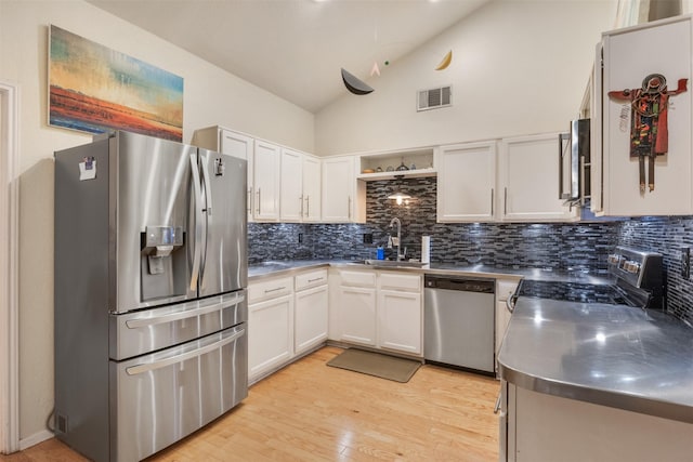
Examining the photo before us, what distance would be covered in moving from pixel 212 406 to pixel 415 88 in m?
3.64

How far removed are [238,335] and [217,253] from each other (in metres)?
0.63

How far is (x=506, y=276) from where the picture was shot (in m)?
2.95

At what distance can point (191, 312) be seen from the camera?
2162 millimetres

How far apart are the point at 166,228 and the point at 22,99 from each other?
116cm

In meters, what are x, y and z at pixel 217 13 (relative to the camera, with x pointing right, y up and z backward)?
(-1.02, 1.72, -2.77)

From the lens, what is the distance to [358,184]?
409 cm

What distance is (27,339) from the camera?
2117mm

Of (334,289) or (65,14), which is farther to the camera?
(334,289)

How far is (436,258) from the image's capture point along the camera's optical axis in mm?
3877

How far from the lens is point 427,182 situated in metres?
3.95

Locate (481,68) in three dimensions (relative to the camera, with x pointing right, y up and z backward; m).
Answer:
(1.40, 1.69, -3.65)

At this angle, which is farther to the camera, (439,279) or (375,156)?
(375,156)

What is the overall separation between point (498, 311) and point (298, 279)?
1809 mm

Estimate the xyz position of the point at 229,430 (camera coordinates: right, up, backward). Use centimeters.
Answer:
(-77, -130, -230)

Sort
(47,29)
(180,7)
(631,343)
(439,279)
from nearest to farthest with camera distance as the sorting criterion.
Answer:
(631,343)
(47,29)
(180,7)
(439,279)

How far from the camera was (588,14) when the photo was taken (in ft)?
10.4

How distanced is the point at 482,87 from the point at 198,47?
2757 millimetres

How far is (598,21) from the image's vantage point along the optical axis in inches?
123

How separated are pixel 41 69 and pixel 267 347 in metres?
2.47

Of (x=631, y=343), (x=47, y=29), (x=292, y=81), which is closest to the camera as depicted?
(x=631, y=343)

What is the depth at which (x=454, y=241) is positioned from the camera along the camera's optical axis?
379 centimetres

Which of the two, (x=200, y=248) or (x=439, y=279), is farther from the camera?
(x=439, y=279)
